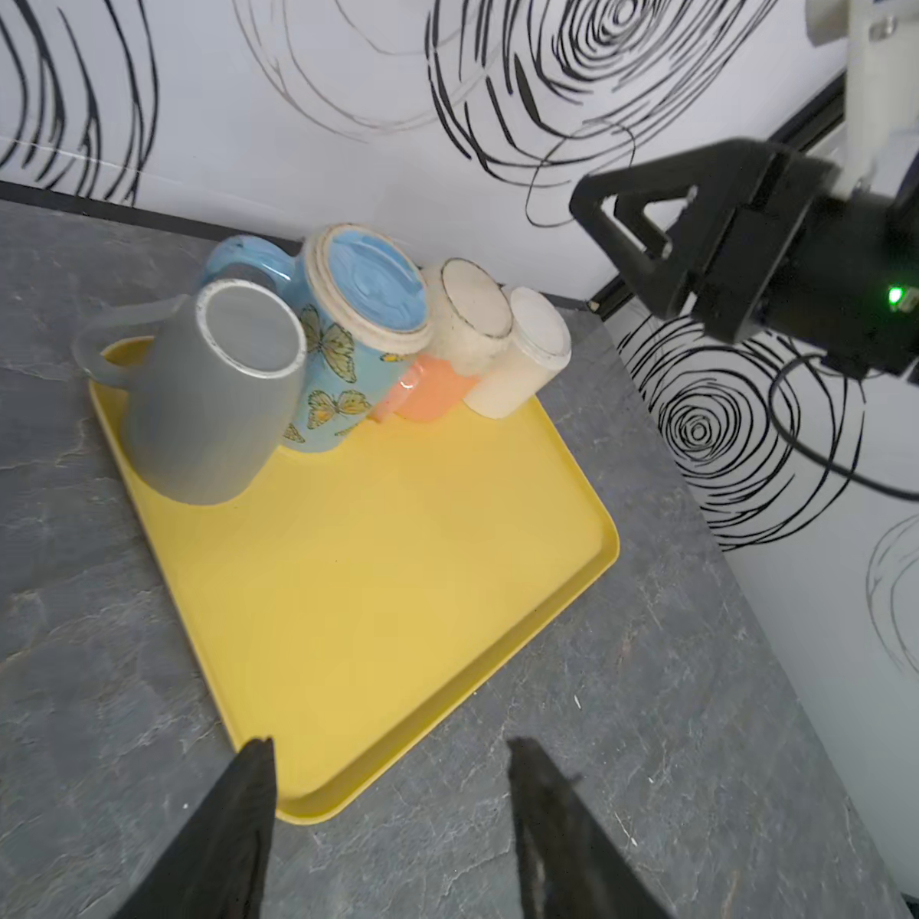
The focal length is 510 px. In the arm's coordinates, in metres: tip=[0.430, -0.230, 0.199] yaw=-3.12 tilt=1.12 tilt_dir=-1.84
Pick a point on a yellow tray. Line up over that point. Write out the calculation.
Yellow tray: at (360, 588)
Going straight down, the gripper lands at: (171, 804)
Offset right in the image ≈ 0.090 m
Offset up in the image ≈ 0.110 m
Image right, in the arm's axes = (cos(yaw), sin(yaw)) = (cos(-3.12), sin(-3.12)) = (-1.000, -0.022)
Image up, in the arm's axes = (-sin(yaw), cos(yaw)) = (0.022, -1.000)
Move = offset right × image right + offset up × image up = 0.090 × (-1.000, -0.022) + 0.110 × (0.022, -1.000) = (-0.088, -0.112) m
Target = tip + move = (0.430, -0.230) + (-0.088, -0.112) = (0.342, -0.342) m
Length of the move = √((-0.088)² + (-0.112)²) = 0.142 m
Already lined up (within 0.02 m)? 0.142 ≥ 0.02, so no
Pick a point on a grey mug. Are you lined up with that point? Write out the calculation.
Grey mug: at (211, 387)
Going straight down, the gripper lands at: (171, 804)
Offset right in the image ≈ -0.033 m (measured in the arm's xy plane; from this camera angle, the point appears right of the landing spot)
Offset up in the image ≈ 0.145 m
Image right, in the arm's axes = (cos(yaw), sin(yaw)) = (cos(-3.12), sin(-3.12)) = (-1.000, -0.022)
Image up, in the arm's axes = (-sin(yaw), cos(yaw)) = (0.022, -1.000)
Move = offset right × image right + offset up × image up = -0.033 × (-1.000, -0.022) + 0.145 × (0.022, -1.000) = (0.036, -0.144) m
Target = tip + move = (0.430, -0.230) + (0.036, -0.144) = (0.466, -0.374) m
Length of the move = √(0.036² + (-0.144)²) = 0.148 m
Lined up (within 0.02 m)? 0.148 ≥ 0.02, so no
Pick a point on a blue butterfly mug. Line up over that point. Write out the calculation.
Blue butterfly mug: at (349, 285)
Going straight down, the gripper lands at: (171, 804)
Offset right in the image ≈ 0.020 m
Offset up in the image ≈ 0.213 m
Image right, in the arm's axes = (cos(yaw), sin(yaw)) = (cos(-3.12), sin(-3.12)) = (-1.000, -0.022)
Image up, in the arm's axes = (-sin(yaw), cos(yaw)) = (0.022, -1.000)
Move = offset right × image right + offset up × image up = 0.020 × (-1.000, -0.022) + 0.213 × (0.022, -1.000) = (-0.015, -0.213) m
Target = tip + move = (0.430, -0.230) + (-0.015, -0.213) = (0.415, -0.443) m
Length of the move = √((-0.015)² + (-0.213)²) = 0.214 m
Already lined up (within 0.02 m)? 0.214 ≥ 0.02, so no
